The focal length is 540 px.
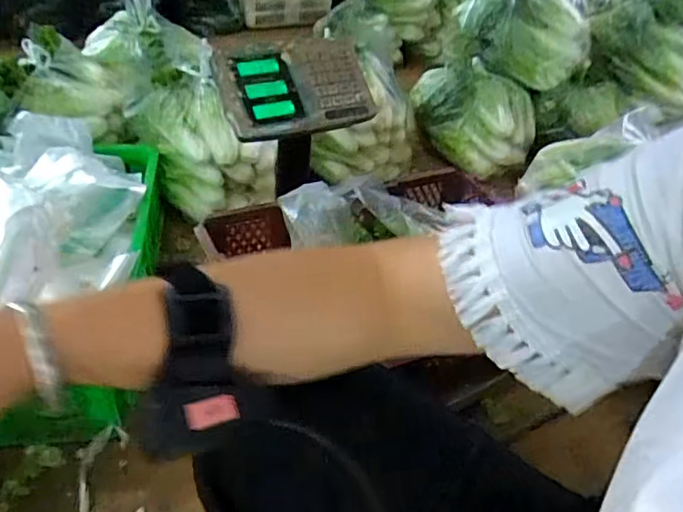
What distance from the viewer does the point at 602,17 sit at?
147.0 cm

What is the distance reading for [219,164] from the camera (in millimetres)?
1056

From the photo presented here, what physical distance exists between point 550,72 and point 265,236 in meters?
0.973

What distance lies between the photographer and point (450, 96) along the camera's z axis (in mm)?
1401

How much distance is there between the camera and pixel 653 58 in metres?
1.413

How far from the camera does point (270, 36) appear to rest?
215.5cm

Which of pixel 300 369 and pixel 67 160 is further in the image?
pixel 67 160

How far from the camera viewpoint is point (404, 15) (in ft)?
6.317

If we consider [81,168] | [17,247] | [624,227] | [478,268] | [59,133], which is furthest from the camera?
[59,133]

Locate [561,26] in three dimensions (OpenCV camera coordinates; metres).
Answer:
(0.552, -0.578, 1.428)

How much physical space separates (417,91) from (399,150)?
0.221 meters

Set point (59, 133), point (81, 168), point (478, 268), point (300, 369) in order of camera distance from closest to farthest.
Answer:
point (478, 268)
point (300, 369)
point (81, 168)
point (59, 133)

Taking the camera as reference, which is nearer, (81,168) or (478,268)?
(478,268)

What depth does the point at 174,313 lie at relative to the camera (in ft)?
0.882

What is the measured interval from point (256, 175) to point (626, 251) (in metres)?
0.934

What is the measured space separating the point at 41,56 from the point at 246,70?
0.529 metres

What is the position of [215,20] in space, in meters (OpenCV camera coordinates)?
(-0.475, -0.886, 2.040)

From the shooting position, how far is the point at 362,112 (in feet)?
2.813

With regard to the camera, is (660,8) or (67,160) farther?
(660,8)

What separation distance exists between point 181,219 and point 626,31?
1.193 metres

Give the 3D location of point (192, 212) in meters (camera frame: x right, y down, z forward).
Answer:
(-0.305, -0.088, 1.097)

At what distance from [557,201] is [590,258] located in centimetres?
3.6

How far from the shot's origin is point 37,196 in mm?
739
